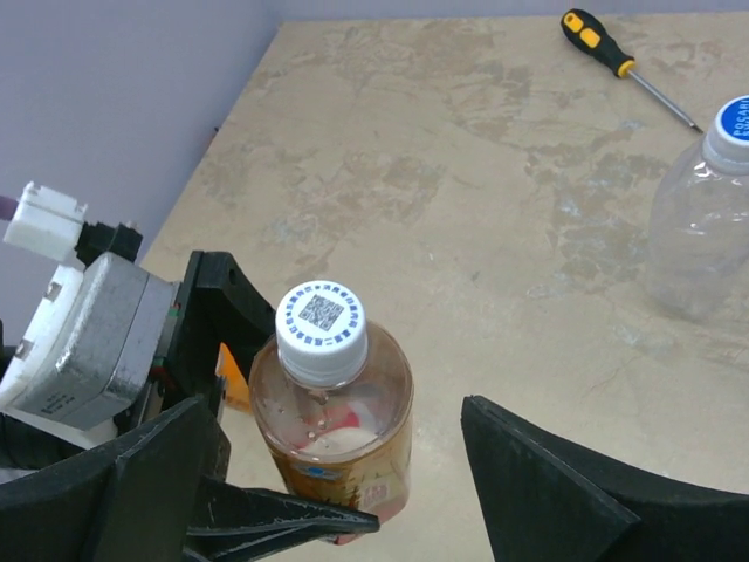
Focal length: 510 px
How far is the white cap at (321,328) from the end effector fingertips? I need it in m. 0.03
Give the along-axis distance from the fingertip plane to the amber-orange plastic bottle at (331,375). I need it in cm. 2
